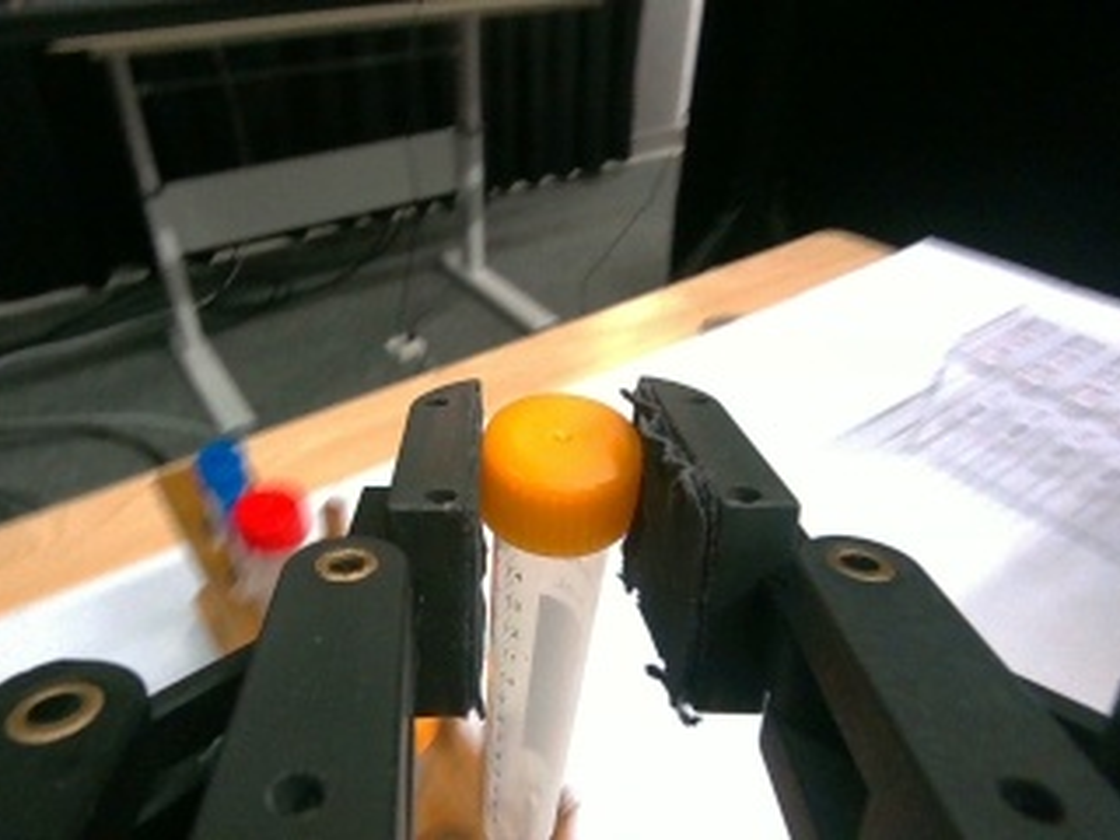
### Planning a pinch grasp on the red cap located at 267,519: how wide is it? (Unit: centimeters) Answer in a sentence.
The width across the red cap located at 267,519 works out to 2.0 centimeters.

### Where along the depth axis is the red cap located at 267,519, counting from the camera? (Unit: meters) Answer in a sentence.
The red cap located at 267,519 is at a depth of 0.214 meters.

